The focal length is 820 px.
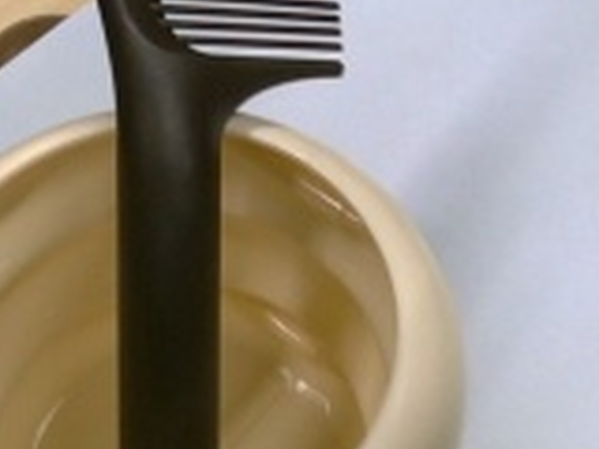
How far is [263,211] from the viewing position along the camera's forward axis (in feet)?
0.574

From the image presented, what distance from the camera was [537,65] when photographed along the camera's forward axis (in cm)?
31.1

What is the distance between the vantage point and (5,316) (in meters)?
0.168

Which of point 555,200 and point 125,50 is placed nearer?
point 125,50

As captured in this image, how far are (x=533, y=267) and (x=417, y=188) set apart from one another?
0.144ft

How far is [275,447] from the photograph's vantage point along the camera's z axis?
20.2cm

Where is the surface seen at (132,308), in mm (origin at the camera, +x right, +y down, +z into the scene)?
(-26, 13, 126)

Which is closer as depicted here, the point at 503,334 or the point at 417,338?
the point at 417,338

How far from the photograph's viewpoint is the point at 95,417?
18.9 centimetres

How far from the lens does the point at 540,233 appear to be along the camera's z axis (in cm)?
26.6

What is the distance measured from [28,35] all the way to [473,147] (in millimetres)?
191

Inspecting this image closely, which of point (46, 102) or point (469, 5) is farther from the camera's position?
point (469, 5)

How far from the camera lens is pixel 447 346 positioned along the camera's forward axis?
0.136m

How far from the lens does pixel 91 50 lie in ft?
0.987

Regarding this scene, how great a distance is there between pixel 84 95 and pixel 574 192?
0.565 feet

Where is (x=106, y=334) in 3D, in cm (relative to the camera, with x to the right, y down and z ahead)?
(-4.6, 2.6, 19.0)

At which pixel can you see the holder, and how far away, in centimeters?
[406,368], 12.9 centimeters

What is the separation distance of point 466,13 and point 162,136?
0.741 ft
